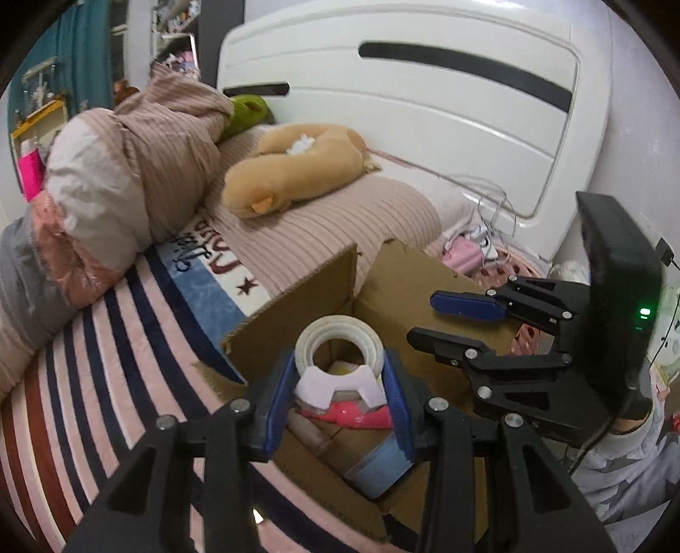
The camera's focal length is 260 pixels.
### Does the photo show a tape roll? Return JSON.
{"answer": true}

